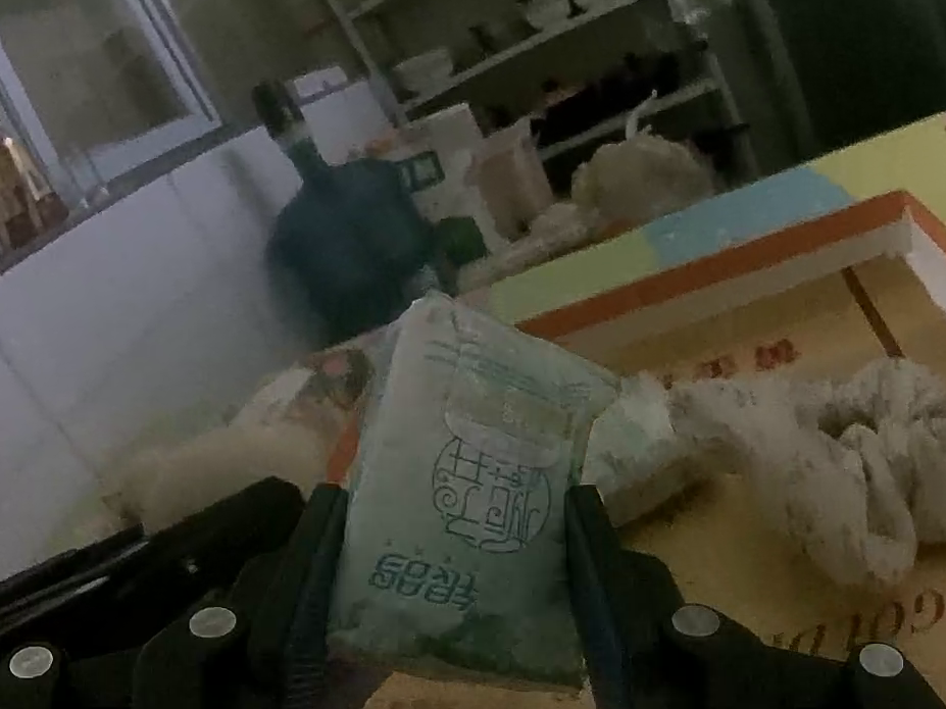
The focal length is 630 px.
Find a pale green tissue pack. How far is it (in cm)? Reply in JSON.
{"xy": [475, 467], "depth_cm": 11.3}
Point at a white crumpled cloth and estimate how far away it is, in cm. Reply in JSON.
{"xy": [873, 457], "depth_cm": 13.4}
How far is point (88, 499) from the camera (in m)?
0.575
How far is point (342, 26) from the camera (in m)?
1.853
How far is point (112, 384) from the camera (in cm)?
69.6
